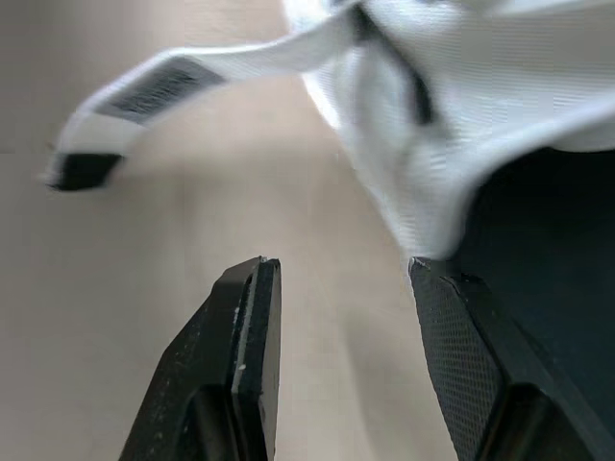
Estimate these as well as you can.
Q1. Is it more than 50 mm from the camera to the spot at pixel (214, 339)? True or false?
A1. true

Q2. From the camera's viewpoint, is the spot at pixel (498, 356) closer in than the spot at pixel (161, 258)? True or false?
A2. true

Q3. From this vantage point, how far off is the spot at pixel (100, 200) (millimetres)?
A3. 134

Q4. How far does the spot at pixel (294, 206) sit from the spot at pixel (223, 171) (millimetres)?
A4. 30

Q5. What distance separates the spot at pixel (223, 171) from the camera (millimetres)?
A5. 142

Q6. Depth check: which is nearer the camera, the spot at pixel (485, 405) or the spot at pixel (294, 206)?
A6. spot at pixel (485, 405)

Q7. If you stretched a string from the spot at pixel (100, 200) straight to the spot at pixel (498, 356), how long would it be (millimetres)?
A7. 133

